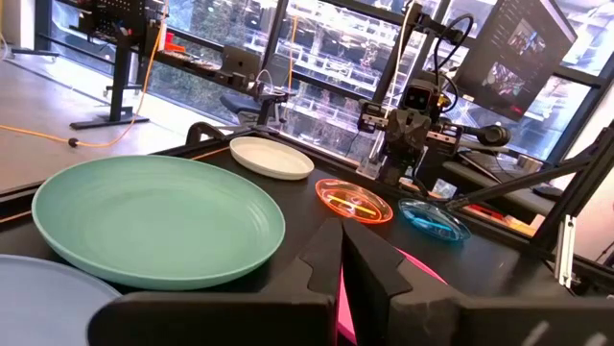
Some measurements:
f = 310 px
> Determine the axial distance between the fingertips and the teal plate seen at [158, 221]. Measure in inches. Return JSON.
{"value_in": 9.0}
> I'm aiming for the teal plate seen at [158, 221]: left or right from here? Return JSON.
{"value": "left"}
